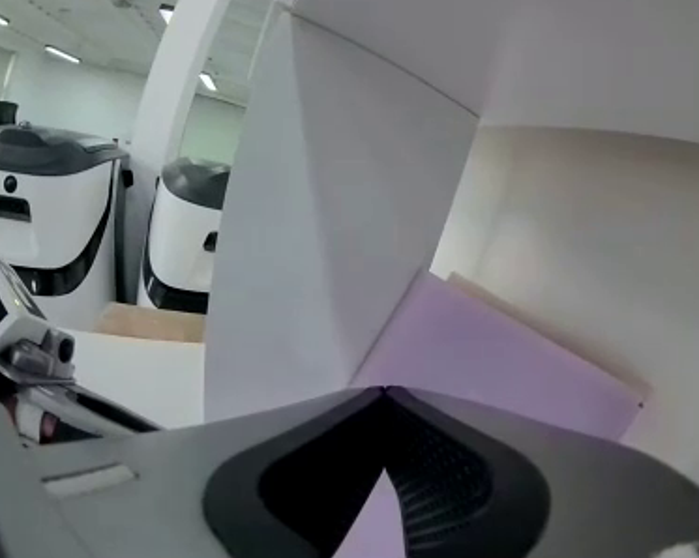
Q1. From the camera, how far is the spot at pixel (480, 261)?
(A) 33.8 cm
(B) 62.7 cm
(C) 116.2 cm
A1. (A) 33.8 cm

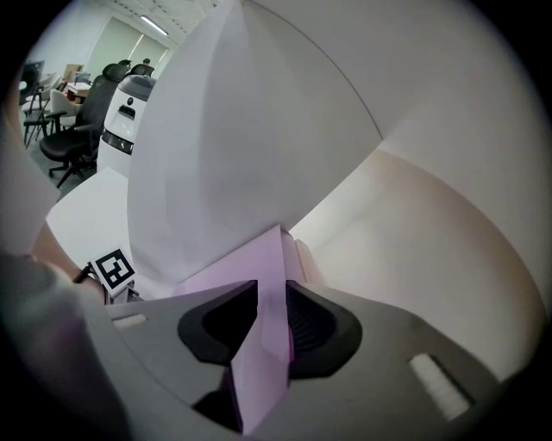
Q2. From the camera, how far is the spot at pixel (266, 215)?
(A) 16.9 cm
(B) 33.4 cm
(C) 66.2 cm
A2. (A) 16.9 cm

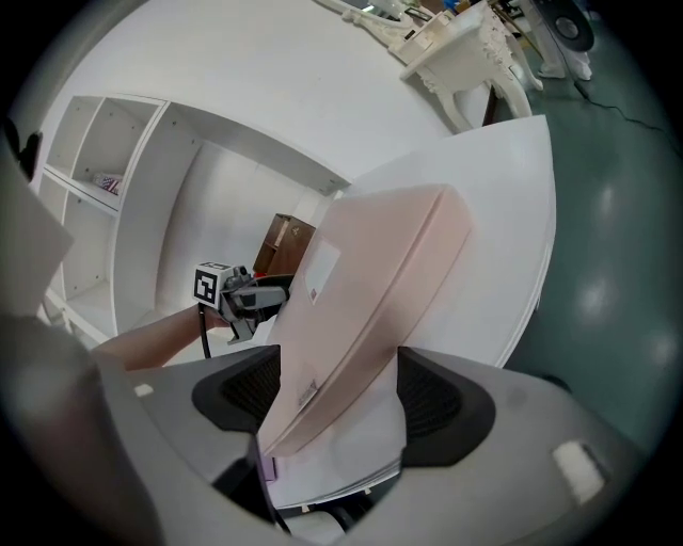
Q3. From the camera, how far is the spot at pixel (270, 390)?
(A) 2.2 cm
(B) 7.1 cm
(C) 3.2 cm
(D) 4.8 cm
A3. (B) 7.1 cm

